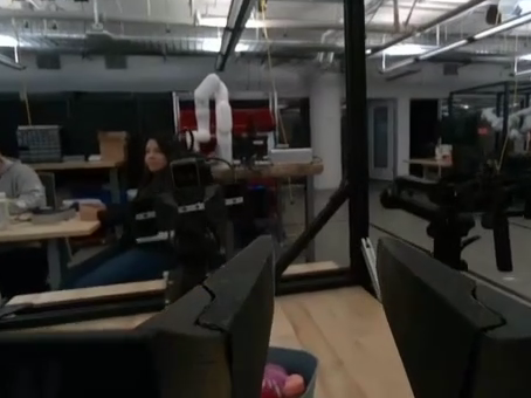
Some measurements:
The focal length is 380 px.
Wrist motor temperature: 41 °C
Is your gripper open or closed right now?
My gripper is open, with a wide gap between its two fingers.
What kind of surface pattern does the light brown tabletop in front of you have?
Wood grain
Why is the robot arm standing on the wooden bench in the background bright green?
The robot arm on that bench is actually white, not green.
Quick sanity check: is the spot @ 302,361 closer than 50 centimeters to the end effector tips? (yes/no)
Yes
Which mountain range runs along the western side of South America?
The Andes run along the western side of South America.
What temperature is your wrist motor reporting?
41 °C
